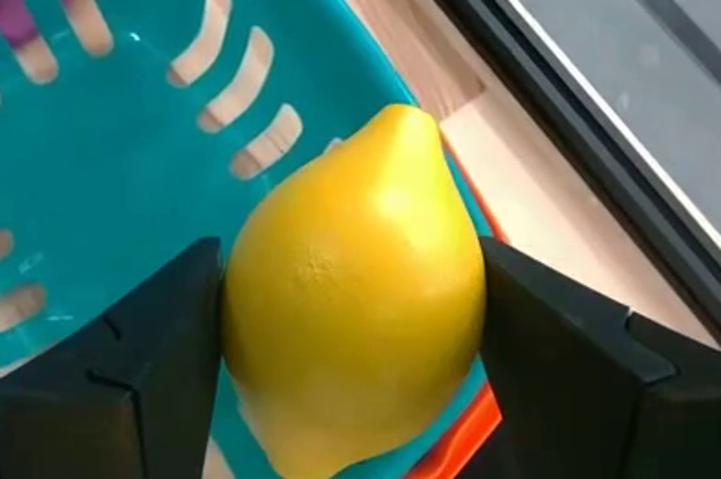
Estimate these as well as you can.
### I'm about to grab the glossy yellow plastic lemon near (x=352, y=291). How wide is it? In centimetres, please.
4.3 centimetres.

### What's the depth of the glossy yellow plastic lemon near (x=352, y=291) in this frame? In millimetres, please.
84 millimetres.

